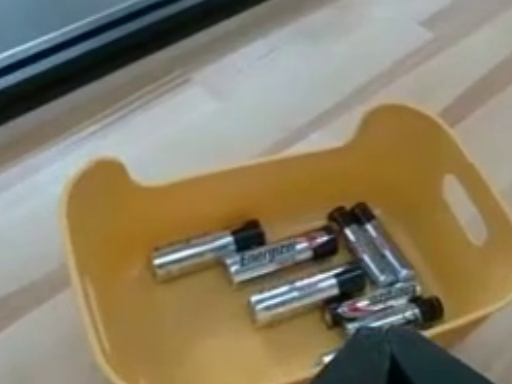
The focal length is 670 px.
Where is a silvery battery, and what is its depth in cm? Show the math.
Position in the image: (310, 246)
Endpoints: (227, 272), (336, 238)
Apparent span = √((336 − 227)² + (272 − 238)²) = 114 px
Actual span ≈ 4.8 cm
Distance from the camera = focal length × actual span / apparent span = 670 × 4.8 / 114 = 28.2 cm
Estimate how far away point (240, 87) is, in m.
0.351
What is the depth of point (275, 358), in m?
0.261
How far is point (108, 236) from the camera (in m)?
0.251
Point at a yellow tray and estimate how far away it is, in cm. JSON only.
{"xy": [209, 372], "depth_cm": 25.4}
